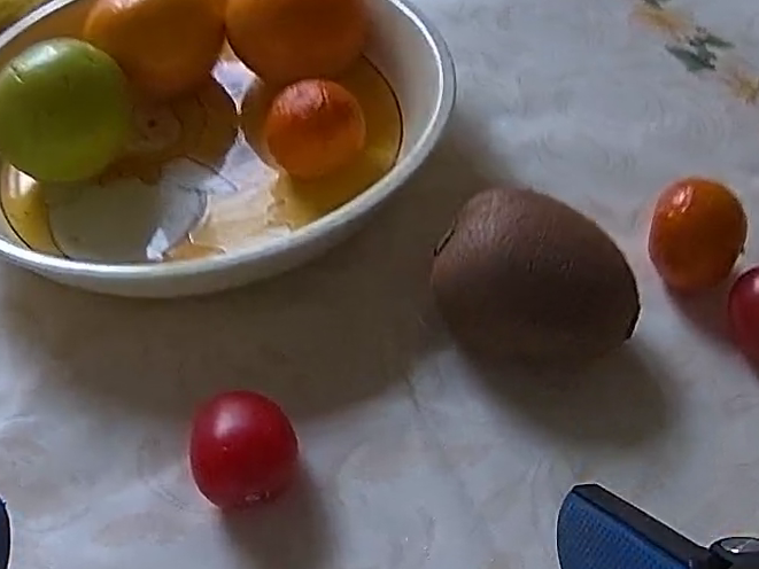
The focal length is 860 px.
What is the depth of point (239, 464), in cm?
22.3
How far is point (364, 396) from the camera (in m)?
0.256
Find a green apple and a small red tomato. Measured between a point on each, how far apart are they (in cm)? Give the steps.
Green apple: pixel (63, 92), depth ≈ 29.1 cm
Small red tomato: pixel (241, 439), depth ≈ 22.5 cm
Gap in the image plane ≈ 12.9 cm
Depth gap = 29.1 - 22.5 = 6.6 cm
Straight-line distance = sqrt(gap in the image plane^2 + depth gap^2) = sqrt(12.9^2 + 6.6^2) = 14.5 cm
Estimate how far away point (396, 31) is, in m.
0.334
